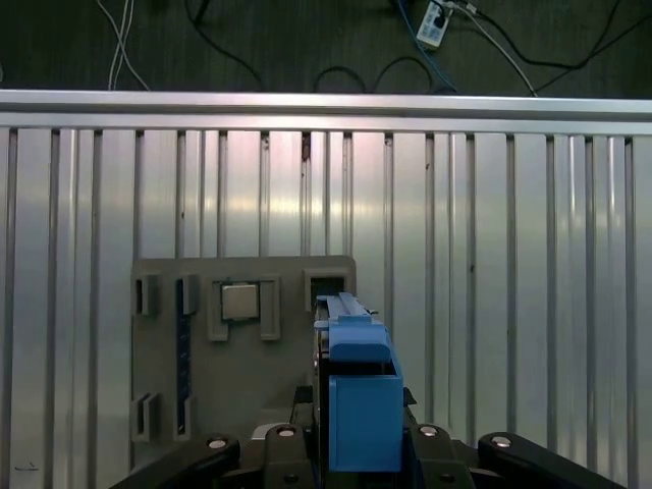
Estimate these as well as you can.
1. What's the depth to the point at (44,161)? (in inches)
It's 15.1 inches away.
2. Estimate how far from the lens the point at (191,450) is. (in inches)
The point at (191,450) sits about 4.1 inches away.
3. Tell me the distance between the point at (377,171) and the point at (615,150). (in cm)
Around 23.9 centimetres.
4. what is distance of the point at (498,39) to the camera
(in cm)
That's 126.9 centimetres.
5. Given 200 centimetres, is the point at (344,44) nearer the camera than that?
Yes
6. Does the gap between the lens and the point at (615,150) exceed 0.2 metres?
Yes
